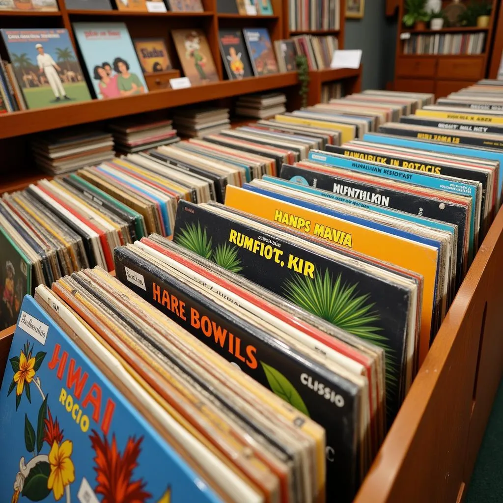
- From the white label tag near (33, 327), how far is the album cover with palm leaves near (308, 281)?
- roughly 32.9 cm
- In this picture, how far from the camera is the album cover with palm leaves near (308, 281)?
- roughly 67.0 cm
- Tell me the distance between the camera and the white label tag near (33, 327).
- roughly 65.9 cm
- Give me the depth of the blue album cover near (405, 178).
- roughly 86.9 cm
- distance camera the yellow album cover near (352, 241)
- roughly 72.2 cm
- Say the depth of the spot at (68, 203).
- roughly 100.9 cm
